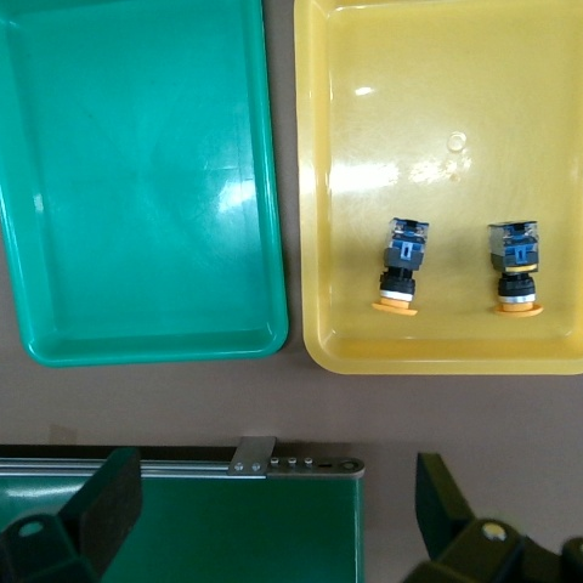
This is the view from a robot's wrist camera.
**Question:** Would a person facing the camera need to reach to their right to get the yellow tray at x=460, y=115?
**Answer:** no

**Question:** With the gripper at the image centre, which of its sides is more likely to bump the green tray at x=125, y=112, right or left?
**Answer:** left

